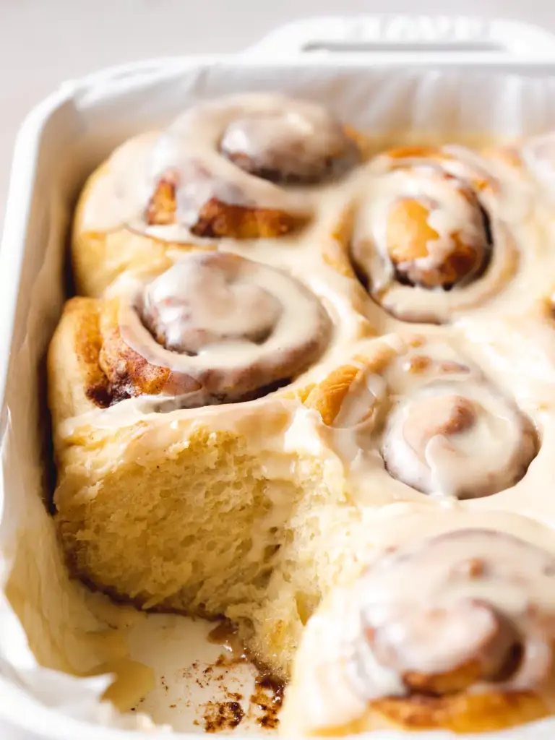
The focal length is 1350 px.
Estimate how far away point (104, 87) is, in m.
0.436
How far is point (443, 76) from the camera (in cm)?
44.8
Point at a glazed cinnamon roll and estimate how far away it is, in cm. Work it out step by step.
Pixel: (181, 430)
Edge pixels: (146, 605), (214, 252)
Apparent size = sqrt((214 - 146)**2 + (605 - 252)**2) = 359 px
True size ~ 9.5 cm
Distance from the camera = focal length * true size / apparent size = 1350 * 9.5 / 359 = 35.7 cm
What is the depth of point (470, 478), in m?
0.331
